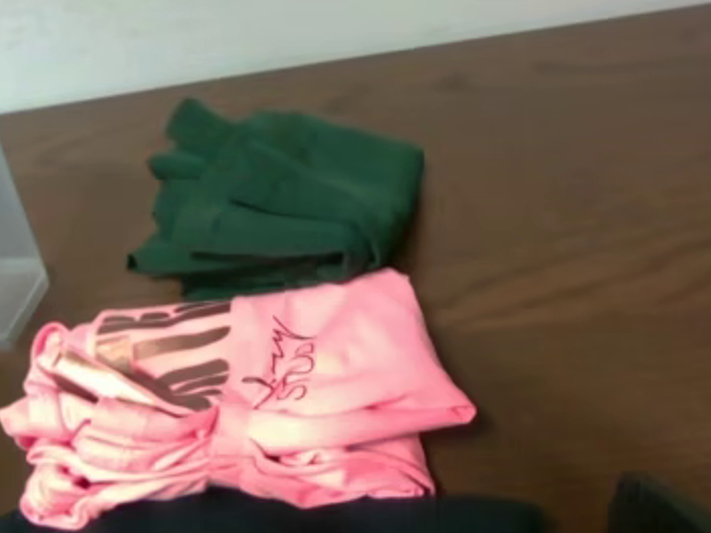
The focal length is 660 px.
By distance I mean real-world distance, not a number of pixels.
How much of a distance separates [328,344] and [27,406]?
0.419 ft

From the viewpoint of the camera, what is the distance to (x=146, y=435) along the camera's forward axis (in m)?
0.24

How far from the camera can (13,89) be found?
2.030ft

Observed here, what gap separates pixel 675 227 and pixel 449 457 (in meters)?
0.18

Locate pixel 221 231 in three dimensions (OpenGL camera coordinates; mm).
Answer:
(-66, 17, -316)

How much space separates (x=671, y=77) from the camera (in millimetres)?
485

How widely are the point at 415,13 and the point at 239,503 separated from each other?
0.47 metres

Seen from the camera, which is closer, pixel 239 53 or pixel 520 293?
pixel 520 293

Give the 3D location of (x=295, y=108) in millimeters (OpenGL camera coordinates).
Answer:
(-49, 128, -531)

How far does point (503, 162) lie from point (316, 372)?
227 mm

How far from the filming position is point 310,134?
406 millimetres

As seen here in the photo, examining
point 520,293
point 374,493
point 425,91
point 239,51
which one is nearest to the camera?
point 374,493

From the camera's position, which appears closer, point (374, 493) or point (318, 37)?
point (374, 493)

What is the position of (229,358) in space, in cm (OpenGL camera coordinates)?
(-5.4, -3.9, -27.2)

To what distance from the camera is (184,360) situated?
27.7 centimetres

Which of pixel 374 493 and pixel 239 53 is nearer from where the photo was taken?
pixel 374 493

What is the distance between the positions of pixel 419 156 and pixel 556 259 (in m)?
0.12

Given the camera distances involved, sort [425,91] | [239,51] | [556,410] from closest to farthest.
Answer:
[556,410]
[425,91]
[239,51]

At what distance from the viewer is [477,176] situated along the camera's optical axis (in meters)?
0.42

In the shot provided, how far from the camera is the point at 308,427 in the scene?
241 millimetres

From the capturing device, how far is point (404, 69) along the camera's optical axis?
0.56 metres

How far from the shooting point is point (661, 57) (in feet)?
1.68

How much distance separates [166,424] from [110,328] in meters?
0.08
